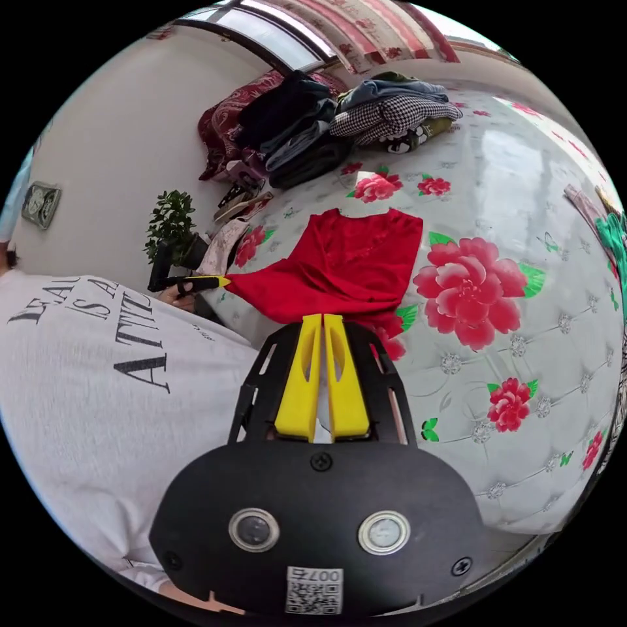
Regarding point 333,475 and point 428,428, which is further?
point 428,428

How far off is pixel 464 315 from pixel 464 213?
9.70 inches

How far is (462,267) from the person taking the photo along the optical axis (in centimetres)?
27.4

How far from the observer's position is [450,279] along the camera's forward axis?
0.283 metres

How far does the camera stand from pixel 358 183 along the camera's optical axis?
50.5 cm

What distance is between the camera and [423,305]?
305mm

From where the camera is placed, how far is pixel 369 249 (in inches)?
15.93

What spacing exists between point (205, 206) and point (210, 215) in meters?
0.094

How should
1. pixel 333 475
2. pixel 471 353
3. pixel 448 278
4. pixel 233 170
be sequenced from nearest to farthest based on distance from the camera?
pixel 333 475
pixel 471 353
pixel 448 278
pixel 233 170

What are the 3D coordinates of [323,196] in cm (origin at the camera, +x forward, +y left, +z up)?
(58.9, -3.9, 44.7)

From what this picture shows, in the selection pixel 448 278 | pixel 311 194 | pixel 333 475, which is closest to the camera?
pixel 333 475

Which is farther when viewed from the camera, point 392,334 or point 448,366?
point 392,334

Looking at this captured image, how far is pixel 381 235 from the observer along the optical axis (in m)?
0.400

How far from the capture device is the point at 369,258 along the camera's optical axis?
1.296 ft

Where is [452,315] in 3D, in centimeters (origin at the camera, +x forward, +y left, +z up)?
(26.8, -24.7, 0.4)

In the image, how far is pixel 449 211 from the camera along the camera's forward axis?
0.311 m

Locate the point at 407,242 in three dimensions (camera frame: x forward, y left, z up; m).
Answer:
(0.353, -0.209, 0.165)

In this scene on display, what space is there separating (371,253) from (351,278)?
78 millimetres

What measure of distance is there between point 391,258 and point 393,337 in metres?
0.172

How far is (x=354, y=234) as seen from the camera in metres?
0.442

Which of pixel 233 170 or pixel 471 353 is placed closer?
pixel 471 353

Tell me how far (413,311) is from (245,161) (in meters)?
1.328

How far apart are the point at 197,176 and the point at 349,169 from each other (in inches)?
51.62
